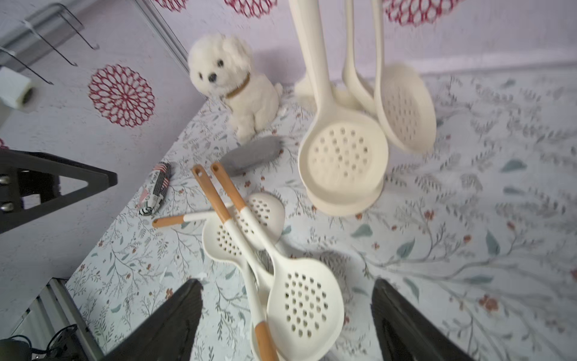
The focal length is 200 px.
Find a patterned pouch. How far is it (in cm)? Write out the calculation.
Location: (153, 194)
Endpoints: (145, 215), (165, 162)
Span in the image = √((165 − 145)² + (215 − 162)²) = 57 px
True span ≈ 15.5 cm
Distance = focal length × true span ÷ span in the image = 200 × 15.5 ÷ 57 = 54.4 cm
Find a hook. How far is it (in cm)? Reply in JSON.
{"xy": [47, 80], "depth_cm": 49.7}
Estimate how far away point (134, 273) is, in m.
0.457
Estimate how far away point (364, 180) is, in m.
0.260
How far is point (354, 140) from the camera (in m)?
0.246
